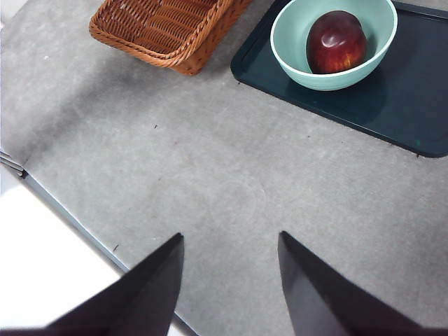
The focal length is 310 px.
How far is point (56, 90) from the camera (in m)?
0.508
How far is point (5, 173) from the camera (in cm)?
46.8
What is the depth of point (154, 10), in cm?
48.8
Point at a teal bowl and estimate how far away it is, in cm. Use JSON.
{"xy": [376, 17], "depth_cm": 31.9}
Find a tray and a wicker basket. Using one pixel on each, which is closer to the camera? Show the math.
Tray: pixel (397, 105), depth ≈ 32.0 cm
Wicker basket: pixel (175, 34), depth ≈ 45.6 cm
Comparison: 32.0 < 45.6
Closer: tray
